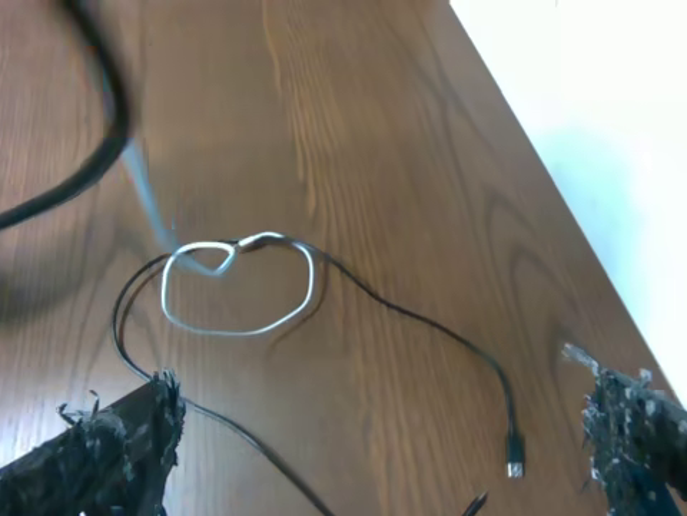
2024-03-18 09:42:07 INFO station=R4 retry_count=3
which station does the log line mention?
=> the log line gives the station as R4.
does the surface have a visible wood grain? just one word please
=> yes
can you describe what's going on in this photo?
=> a few cables are lying on a brown wooden surface, including a thin black one with a metal-tipped connector and a looped white one. a thicker black cable hangs blurry in the upper left, and two dark, ragged-looking gripper fingers poke in from the bottom corners. the upper right is a bright white area.
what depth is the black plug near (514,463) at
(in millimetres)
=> approximately 448mm
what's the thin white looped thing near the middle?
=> it looks like a white cord or wire bent into a loop.
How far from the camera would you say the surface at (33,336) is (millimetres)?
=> approximately 495mm
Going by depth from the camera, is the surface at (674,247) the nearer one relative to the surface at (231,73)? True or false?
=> true
